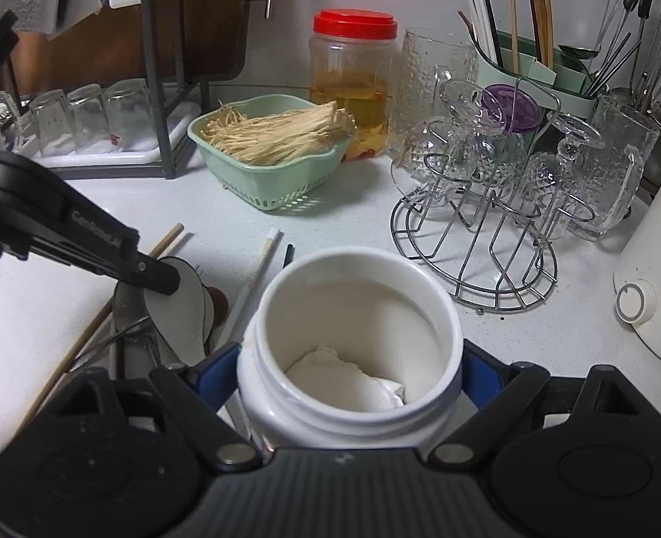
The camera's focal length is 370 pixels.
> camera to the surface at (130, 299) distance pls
In this image, the depth of the surface at (130, 299) is roughly 0.244 meters.
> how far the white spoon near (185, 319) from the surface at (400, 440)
The distance from the white spoon near (185, 319) to the surface at (400, 440) is 0.176 meters.
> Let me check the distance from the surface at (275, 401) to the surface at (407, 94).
The distance separating the surface at (275, 401) and the surface at (407, 94) is roughly 0.368 meters.
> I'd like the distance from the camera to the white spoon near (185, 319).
Seen from the camera, the white spoon near (185, 319) lies at a depth of 0.227 meters.
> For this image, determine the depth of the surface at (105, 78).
In camera coordinates, the surface at (105, 78) has a depth of 0.359 meters.
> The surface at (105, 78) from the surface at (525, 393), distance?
A straight line from the surface at (105, 78) to the surface at (525, 393) would be 0.513 meters long.
